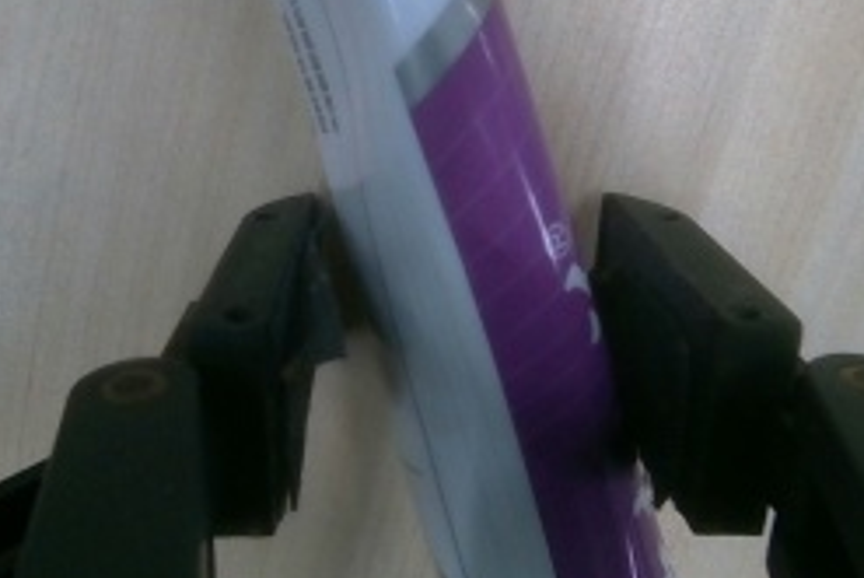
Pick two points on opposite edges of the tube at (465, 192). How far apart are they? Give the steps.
Actual size ≈ 2.1 cm
Opposite edges: (347, 230), (550, 166)
Size in the image = √((550 − 347)² + (230 − 166)²) = 213 px
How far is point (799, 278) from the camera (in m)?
0.105
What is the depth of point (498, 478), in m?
0.085
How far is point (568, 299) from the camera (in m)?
0.079
